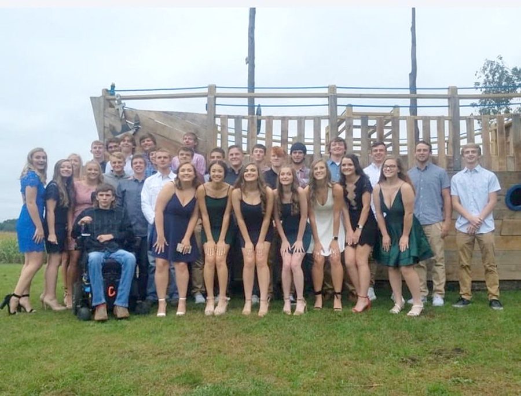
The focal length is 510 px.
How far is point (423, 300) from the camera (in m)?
5.840
